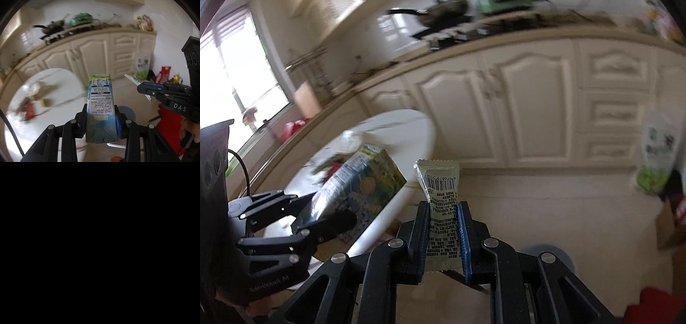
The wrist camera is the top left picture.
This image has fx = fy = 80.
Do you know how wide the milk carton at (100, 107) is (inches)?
1.4 in
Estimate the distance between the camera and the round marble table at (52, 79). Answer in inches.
13.4 in
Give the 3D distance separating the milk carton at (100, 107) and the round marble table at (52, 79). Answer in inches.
13.5 in
